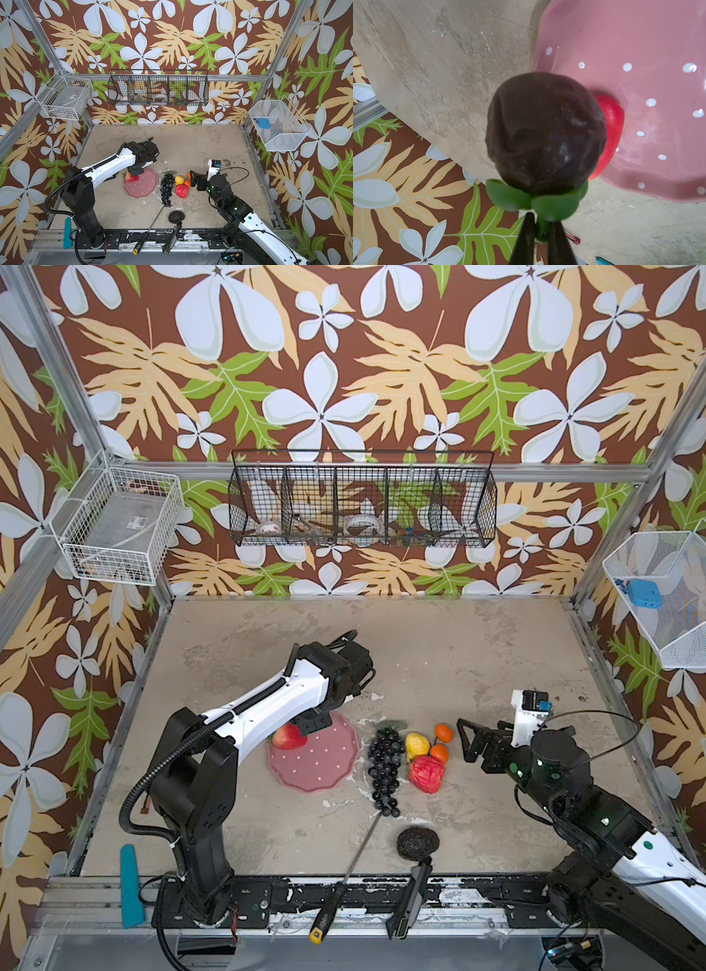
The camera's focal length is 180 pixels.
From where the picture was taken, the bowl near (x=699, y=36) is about 9.4 cm away.
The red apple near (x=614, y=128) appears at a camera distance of 13.5 cm.
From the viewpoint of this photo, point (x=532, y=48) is 16.7 cm away.
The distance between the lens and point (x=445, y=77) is 26.9 cm.
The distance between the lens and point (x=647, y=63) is 11.6 cm.
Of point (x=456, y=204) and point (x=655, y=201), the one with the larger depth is point (x=456, y=204).
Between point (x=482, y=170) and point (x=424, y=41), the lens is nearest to point (x=424, y=41).
